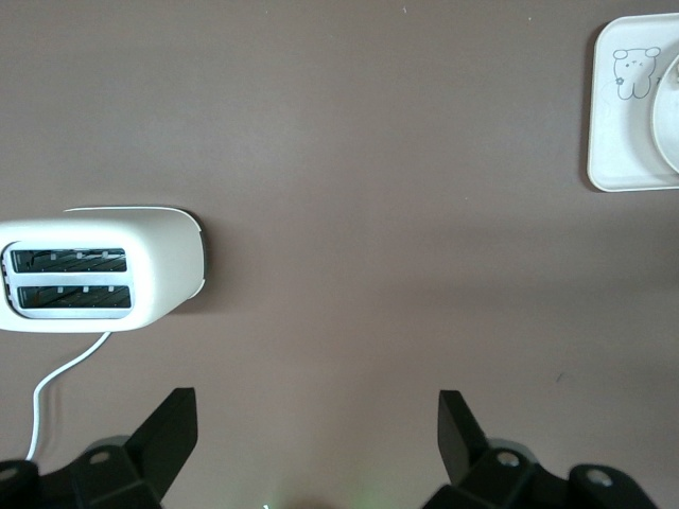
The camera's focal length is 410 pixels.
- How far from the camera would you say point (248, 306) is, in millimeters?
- 616 millimetres
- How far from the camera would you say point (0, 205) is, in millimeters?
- 595 millimetres
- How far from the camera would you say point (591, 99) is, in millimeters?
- 547 millimetres
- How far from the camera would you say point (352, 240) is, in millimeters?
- 593 millimetres
